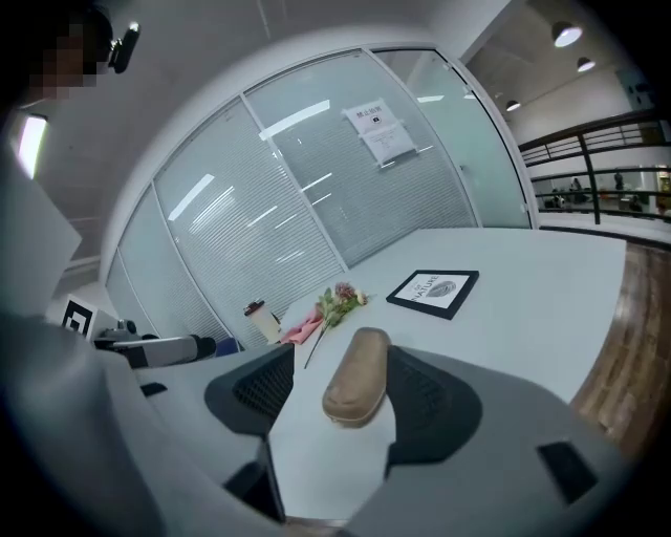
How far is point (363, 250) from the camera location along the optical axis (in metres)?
1.012

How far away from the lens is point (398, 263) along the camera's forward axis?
25.41 inches

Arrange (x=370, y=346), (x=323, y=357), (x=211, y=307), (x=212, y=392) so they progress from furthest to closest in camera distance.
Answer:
1. (x=211, y=307)
2. (x=323, y=357)
3. (x=370, y=346)
4. (x=212, y=392)

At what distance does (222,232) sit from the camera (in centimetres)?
95.3

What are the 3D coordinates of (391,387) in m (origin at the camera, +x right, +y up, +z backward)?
(0.033, -0.073, -0.082)

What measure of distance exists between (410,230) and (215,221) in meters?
1.362

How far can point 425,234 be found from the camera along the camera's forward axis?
2.591 ft

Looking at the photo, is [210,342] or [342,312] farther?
[342,312]

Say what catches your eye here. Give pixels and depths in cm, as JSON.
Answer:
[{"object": "case", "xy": [356, 390], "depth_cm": 17.4}]

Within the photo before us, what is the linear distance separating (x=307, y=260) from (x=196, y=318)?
3.823 ft

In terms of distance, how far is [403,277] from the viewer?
0.516 metres

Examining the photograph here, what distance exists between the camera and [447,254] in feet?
1.543

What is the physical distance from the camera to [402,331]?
30.3cm

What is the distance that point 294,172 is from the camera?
89.2cm

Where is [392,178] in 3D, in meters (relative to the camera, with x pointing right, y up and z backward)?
(0.358, 0.594, -0.917)

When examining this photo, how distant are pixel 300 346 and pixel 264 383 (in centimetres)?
45.5

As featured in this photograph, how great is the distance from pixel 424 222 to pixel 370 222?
382mm

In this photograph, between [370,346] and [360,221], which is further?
[360,221]
